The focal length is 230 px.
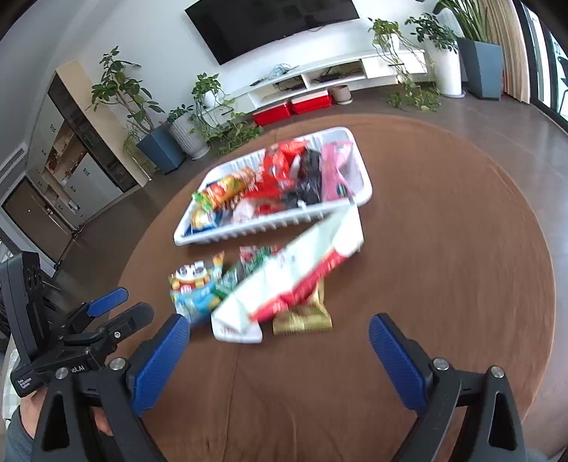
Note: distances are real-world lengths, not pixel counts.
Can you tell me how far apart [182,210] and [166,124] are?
2.23m

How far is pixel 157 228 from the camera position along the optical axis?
452 mm

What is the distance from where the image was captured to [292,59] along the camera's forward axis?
1704 mm

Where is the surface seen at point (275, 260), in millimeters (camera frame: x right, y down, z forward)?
(-7, 26, 204)

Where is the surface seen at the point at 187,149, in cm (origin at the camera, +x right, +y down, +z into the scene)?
(-100.4, -87.9, 217.9)

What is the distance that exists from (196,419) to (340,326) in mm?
166

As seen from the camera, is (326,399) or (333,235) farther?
(333,235)

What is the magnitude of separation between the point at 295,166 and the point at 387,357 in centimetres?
26.2

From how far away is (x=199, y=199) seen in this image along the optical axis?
317mm

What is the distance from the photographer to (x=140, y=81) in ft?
5.76

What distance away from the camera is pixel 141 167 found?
2.57 metres

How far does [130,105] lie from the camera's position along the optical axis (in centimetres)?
194.8

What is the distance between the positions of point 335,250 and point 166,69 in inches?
104.47

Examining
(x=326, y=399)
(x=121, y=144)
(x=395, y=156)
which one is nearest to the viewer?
(x=326, y=399)

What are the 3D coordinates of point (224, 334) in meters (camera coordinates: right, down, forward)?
(-0.048, 0.082, 0.168)

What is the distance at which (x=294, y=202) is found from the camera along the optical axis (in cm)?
27.7

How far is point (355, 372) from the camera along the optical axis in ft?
0.48

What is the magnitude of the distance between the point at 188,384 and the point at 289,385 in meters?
0.11

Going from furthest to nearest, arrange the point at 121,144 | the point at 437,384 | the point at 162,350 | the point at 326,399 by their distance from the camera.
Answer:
the point at 121,144, the point at 326,399, the point at 162,350, the point at 437,384

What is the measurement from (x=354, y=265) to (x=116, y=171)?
135.94 inches

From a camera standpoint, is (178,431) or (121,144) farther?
(121,144)

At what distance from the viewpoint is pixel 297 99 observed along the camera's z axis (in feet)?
6.06

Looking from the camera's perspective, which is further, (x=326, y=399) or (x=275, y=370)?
(x=275, y=370)
